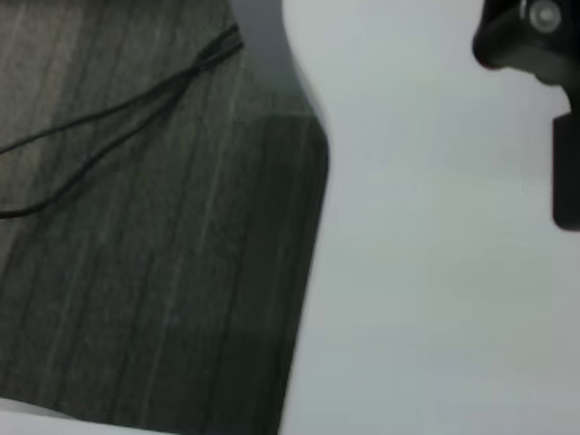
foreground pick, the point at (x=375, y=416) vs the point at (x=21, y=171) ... the point at (x=375, y=416)
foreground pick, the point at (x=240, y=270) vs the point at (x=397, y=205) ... the point at (x=397, y=205)
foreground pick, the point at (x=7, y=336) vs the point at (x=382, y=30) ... the point at (x=382, y=30)
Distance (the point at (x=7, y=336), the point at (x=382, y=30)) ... 1.04 m
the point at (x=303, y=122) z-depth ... 1.30 m
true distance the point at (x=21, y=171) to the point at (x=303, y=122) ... 0.39 m
